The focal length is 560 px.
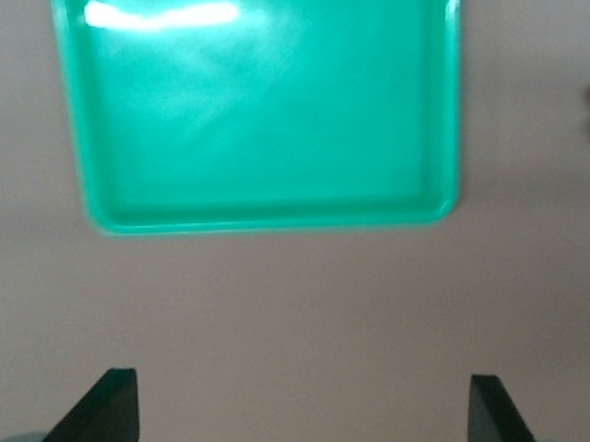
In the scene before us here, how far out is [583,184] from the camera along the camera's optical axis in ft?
1.682

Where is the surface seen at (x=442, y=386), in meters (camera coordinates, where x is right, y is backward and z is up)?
(0.156, -0.590, -0.174)

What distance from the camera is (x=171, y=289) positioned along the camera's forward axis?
575 mm

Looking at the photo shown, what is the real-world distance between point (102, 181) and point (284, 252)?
0.598 feet

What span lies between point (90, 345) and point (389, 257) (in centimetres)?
32.1

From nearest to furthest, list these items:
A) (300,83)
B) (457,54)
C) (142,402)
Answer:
1. (457,54)
2. (300,83)
3. (142,402)

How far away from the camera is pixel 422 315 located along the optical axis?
1.854 feet

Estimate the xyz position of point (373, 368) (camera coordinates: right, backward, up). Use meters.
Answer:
(0.082, -0.588, -0.154)

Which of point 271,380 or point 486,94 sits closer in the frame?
point 486,94

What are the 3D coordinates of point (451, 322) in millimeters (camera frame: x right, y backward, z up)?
(159, -565, -103)

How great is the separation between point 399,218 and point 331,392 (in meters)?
0.211

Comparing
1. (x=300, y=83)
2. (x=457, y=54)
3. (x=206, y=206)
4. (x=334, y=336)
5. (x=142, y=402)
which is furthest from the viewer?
(x=142, y=402)

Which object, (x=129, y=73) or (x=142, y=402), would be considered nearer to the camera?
(x=129, y=73)

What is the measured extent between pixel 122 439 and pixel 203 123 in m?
0.400

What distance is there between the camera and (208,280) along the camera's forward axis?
0.568 metres

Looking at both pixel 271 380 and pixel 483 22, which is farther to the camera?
pixel 271 380

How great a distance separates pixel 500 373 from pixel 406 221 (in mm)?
208

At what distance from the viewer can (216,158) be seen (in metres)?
0.528

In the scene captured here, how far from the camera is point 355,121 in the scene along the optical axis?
0.507 m

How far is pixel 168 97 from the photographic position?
513mm

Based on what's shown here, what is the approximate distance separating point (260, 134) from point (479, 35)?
21.5 centimetres

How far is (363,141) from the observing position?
0.512 meters

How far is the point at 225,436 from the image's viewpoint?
0.627 m
